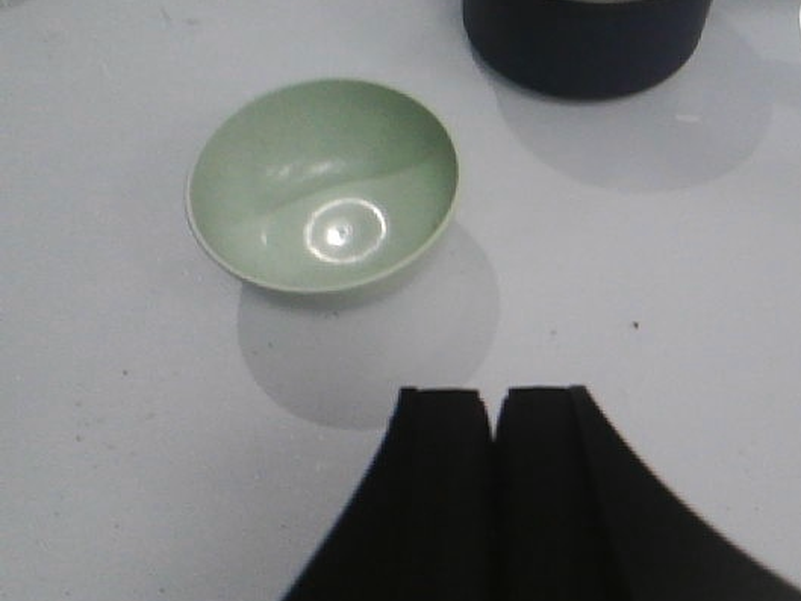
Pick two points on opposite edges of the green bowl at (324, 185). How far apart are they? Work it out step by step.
True size: about 13.2 cm
Edges: (188, 186), (456, 186)
Apparent size = 456 - 188 = 268 px
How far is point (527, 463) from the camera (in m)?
0.095
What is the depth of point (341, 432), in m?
0.356
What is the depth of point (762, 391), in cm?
36.8
